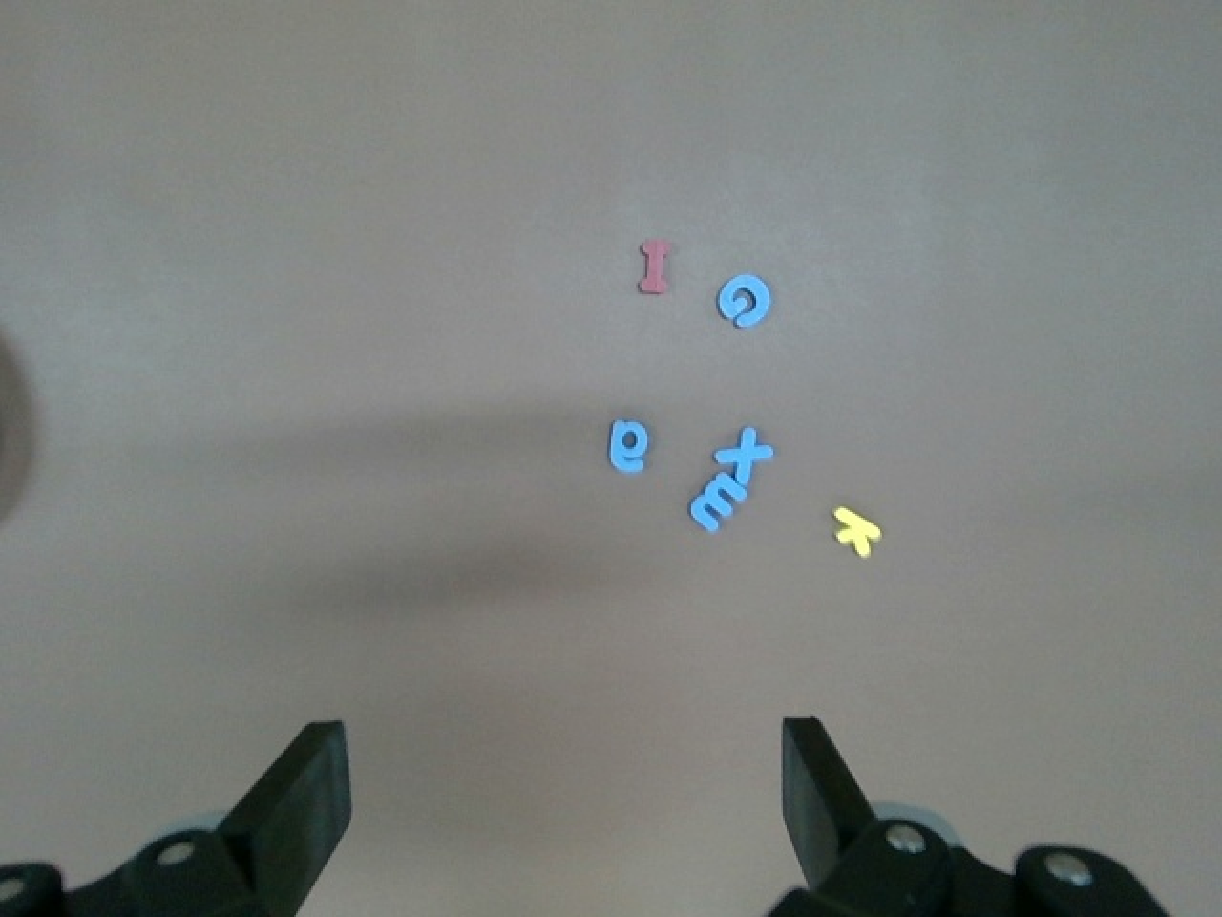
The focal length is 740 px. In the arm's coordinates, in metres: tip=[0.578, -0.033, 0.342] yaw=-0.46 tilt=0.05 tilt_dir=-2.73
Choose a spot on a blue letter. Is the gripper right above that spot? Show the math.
Blue letter: at (625, 457)
Where the gripper would land: (610, 473)
Offset right in the image: about 0.010 m
Offset up in the image: about 0.012 m
Image right, in the arm's axes = (cos(yaw), sin(yaw)) = (cos(-0.46), sin(-0.46)) = (0.896, -0.444)
Image up, in the arm's axes = (-sin(yaw), cos(yaw)) = (0.444, 0.896)
Move = offset right * image right + offset up * image up = 0.010 * (0.896, -0.444) + 0.012 * (0.444, 0.896) = (0.014, 0.006) m
Target = tip + move = (0.578, -0.033) + (0.014, 0.006) = (0.592, -0.027) m
Distance to move = sqrt(0.014^2 + 0.006^2) = 0.015 m
Lined up (within 0.02 m)? 0.015 < 0.02, so yes
